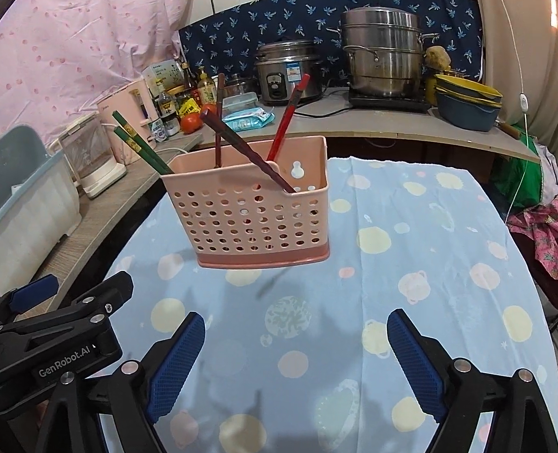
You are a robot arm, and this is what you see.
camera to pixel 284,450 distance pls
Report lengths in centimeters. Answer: 15.6 centimeters
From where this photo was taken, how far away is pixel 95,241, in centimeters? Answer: 39.0 centimeters
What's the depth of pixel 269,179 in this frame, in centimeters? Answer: 24.6 centimeters
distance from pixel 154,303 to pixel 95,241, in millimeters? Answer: 216 millimeters
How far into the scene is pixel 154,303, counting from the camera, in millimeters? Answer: 305 millimeters
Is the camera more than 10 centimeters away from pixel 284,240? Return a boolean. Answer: True
